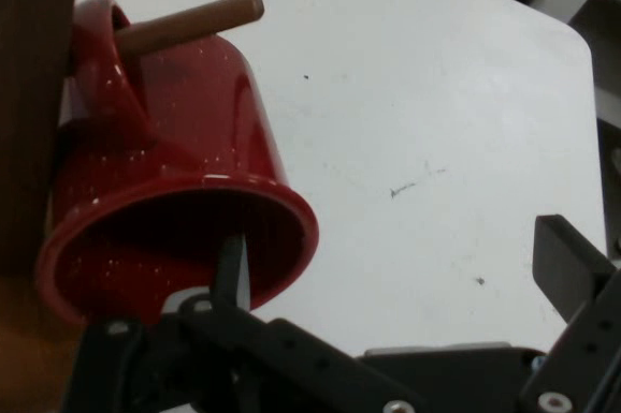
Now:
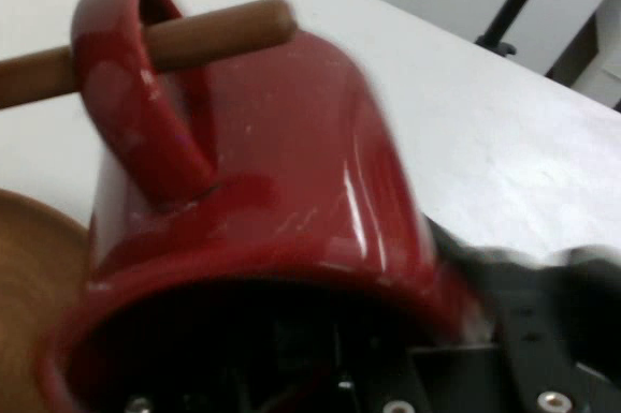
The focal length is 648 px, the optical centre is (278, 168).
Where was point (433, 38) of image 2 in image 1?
out of view
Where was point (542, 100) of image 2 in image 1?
[495, 17]
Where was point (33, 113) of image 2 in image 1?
hidden
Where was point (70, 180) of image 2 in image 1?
hidden
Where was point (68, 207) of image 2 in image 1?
hidden
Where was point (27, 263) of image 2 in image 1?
hidden
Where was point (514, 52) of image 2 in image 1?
out of view
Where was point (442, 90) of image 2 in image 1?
[407, 14]
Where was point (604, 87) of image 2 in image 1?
out of view
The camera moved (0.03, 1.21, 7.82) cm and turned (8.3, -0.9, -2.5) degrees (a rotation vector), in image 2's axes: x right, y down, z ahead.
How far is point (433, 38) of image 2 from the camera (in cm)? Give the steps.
Same point in image 1: out of view, so can't triangulate
Depth ≈ 50.9 cm
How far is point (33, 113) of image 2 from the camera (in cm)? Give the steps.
Same point in image 1: hidden, so can't triangulate
Depth ≈ 32.2 cm
